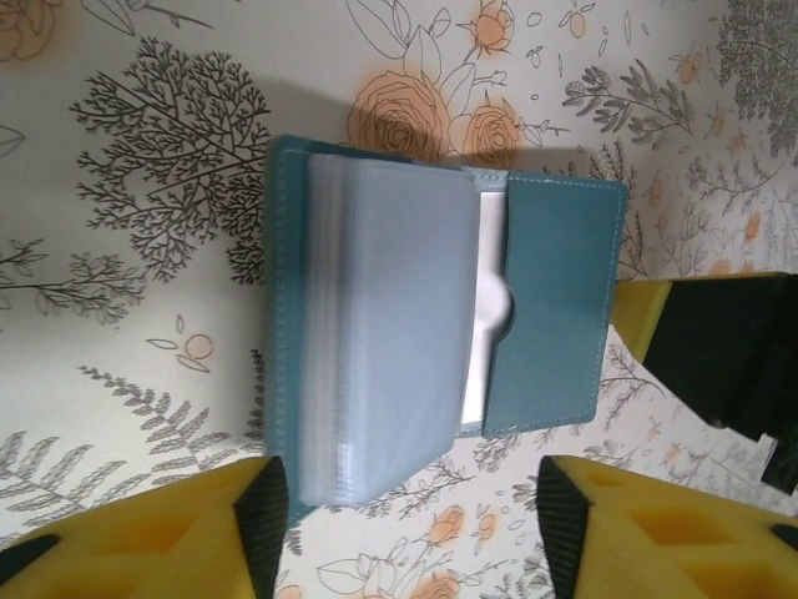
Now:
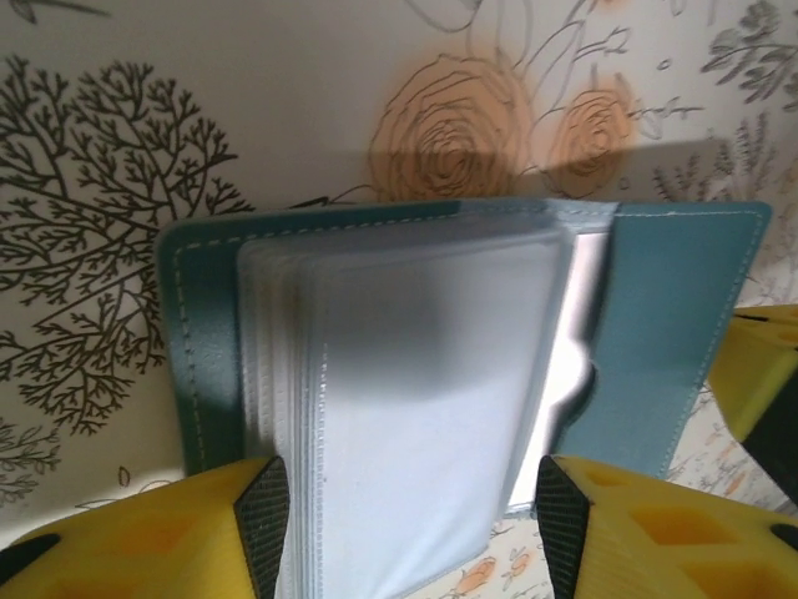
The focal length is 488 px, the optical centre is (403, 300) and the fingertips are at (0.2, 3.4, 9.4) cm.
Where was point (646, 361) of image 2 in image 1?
[554, 300]
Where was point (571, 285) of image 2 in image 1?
[481, 231]
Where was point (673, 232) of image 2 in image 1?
[554, 196]
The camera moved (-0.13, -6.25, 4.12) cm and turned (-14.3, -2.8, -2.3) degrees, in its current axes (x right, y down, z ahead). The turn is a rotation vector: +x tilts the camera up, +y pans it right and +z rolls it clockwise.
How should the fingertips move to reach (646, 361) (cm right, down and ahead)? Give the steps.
Match in image 1: (554, 300)
Lens distortion: small
Without the rotation = (554, 300) rotated by (14.3, 2.8, 2.3) degrees = (588, 182)
Disparity in y = 182 - 361 = -179 px
Pixels from centre = 182 - 300 = -118 px
Depth = (focal length * move down - pixels from centre * move ahead) / disparity = (488 * (-6.25) - (-118) * 4.12) / (-179) = (-3050 - (-486.16)) / (-179) = -2563.84 / (-179) = 14.3 cm
Right of the camera = (x - centre x) * depth / focal length = (646 - 403) * 14.3 / 488 = 7.1 cm
Down from the camera = (y - centre y) * depth / focal length = (361 - 300) * 14.3 / 488 = 1.8 cm
Offset = (right, down, depth) - fingertips = (7.1, 1.8, 14.3) - (0.2, 3.4, 9.4) = (6.9, -1.6, 4.9) cm
Would the fingertips close on that exact spot? no
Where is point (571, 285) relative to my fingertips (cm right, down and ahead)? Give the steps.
Match in image 1: (481, 231)
Lens distortion: small
Without the rotation = (481, 231) rotated by (14.3, 2.8, 2.3) degrees = (518, 102)
Disparity in y = 102 - 285 = -183 px
Pixels from centre = 102 - 300 = -198 px
Depth = (focal length * move down - pixels from centre * move ahead) / disparity = (488 * (-6.25) - (-198) * 4.12) / (-183) = (-3050 - (-815.76)) / (-183) = -2234.24 / (-183) = 12.2 cm
Right of the camera = (x - centre x) * depth / focal length = (571 - 403) * 12.2 / 488 = 4.2 cm
Down from the camera = (y - centre y) * depth / focal length = (285 - 300) * 12.2 / 488 = -0.4 cm
Offset = (right, down, depth) - fingertips = (4.2, -0.4, 12.2) - (0.2, 3.4, 9.4) = (4.0, -3.8, 2.8) cm
Would the fingertips close on that exact spot? no
